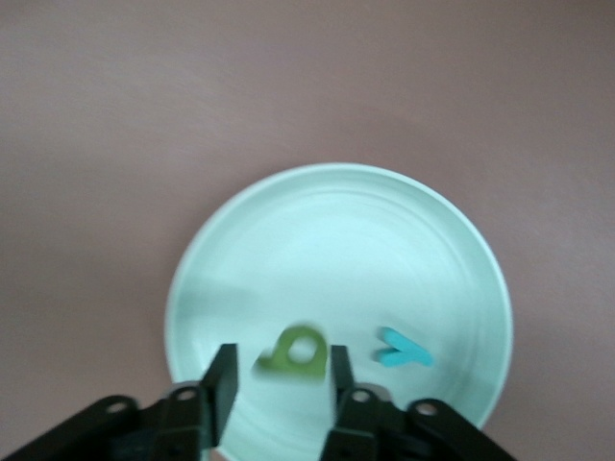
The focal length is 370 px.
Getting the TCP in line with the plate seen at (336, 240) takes one inch to the right and two inches up.
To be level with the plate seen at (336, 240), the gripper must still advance three inches.
